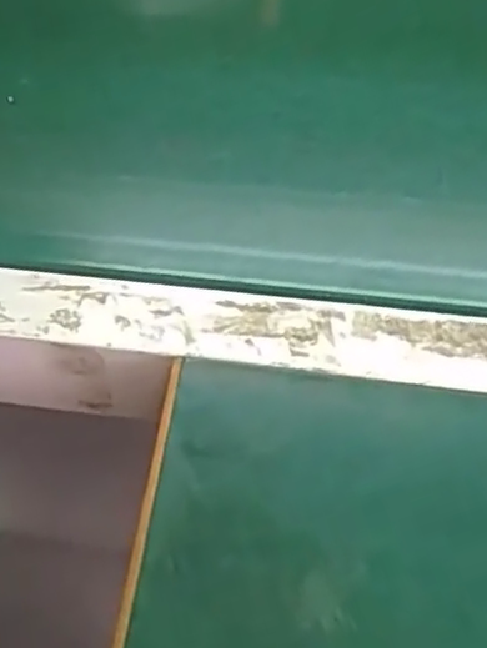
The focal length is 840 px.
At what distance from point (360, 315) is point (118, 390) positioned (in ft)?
0.39

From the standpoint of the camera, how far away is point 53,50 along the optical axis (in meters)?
0.87

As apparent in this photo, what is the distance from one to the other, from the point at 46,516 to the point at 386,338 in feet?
2.78

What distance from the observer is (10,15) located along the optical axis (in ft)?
2.74

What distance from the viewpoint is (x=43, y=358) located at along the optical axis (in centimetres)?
39.2

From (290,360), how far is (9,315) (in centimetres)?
13.1

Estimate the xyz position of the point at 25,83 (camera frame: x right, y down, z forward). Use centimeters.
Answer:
(-24.9, -27.5, 91.9)

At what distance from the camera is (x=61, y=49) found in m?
0.87

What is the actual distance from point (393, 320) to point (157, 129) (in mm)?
615

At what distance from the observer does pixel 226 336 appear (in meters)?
0.38

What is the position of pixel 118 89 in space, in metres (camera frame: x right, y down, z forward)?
(-0.138, -0.258, 0.896)

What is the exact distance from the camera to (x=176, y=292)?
0.40 m

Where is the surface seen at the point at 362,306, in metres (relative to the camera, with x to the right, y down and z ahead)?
(0.053, -0.009, 0.392)

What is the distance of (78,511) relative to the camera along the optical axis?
1118 mm

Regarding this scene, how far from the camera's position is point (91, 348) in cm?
38.2

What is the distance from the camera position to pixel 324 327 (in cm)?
38.9
